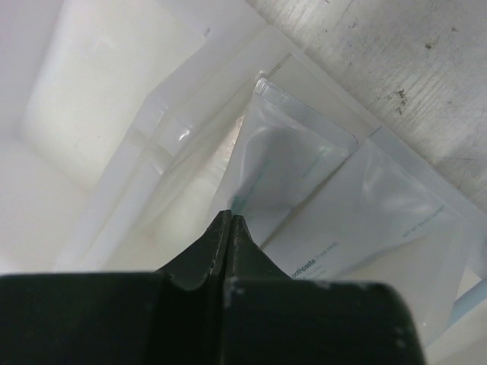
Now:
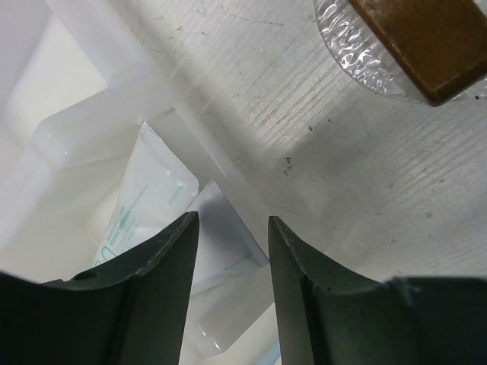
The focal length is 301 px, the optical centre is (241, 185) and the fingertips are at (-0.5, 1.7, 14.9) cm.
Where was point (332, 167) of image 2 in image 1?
[461, 87]
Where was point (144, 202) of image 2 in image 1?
[264, 184]
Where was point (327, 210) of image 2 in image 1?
[463, 142]
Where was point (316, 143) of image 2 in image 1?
[436, 63]
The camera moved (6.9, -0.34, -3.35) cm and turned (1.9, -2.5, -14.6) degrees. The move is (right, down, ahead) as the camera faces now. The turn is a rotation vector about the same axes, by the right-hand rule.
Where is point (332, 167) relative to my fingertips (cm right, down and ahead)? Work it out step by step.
In image 1: (461, 87)
Lens distortion: small
Without the rotation = (461, 87) rotated by (-1.9, 2.5, 14.6) degrees = (497, 156)
Parallax in x = 497 − 332 = 165 px
Pixels from centre = 497 − 241 = 256 px
Depth = (focal length × move right − pixels from centre × move ahead) ÷ parallax = (301 × 6.9 − 256 × (-3.35)) ÷ 165 = (2076.9 − (-857.6)) ÷ 165 = 2934.5 ÷ 165 = 17.8 cm
Right of the camera = (x − centre x) × depth ÷ focal length = (332 − 241) × 17.8 ÷ 301 = 5.4 cm
Down from the camera = (y − centre y) × depth ÷ focal length = (167 − 185) × 17.8 ÷ 301 = -1.1 cm
From the fingertips = (right, down, depth) − fingertips = (5.4, -1.1, 17.8) − (-0.5, 1.7, 14.9) = (5.9, -2.8, 2.9) cm
Between the fingers? no
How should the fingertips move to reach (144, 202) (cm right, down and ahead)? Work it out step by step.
In image 1: (264, 184)
Lens distortion: small
Without the rotation = (264, 184) rotated by (-1.9, 2.5, 14.6) degrees = (275, 201)
Parallax in x = 275 − 144 = 131 px
Pixels from centre = 275 − 241 = 34 px
Depth = (focal length × move right − pixels from centre × move ahead) ÷ parallax = (301 × 6.9 − 34 × (-3.35)) ÷ 131 = (2076.9 − (-113.9)) ÷ 131 = 2190.8 ÷ 131 = 16.7 cm
Right of the camera = (x − centre x) × depth ÷ focal length = (144 − 241) × 16.7 ÷ 301 = -5.4 cm
Down from the camera = (y − centre y) × depth ÷ focal length = (202 − 185) × 16.7 ÷ 301 = 0.9 cm
From the fingertips = (right, down, depth) − fingertips = (-5.4, 0.9, 16.7) − (-0.5, 1.7, 14.9) = (-4.9, -0.8, 1.8) cm
Between the fingers? no
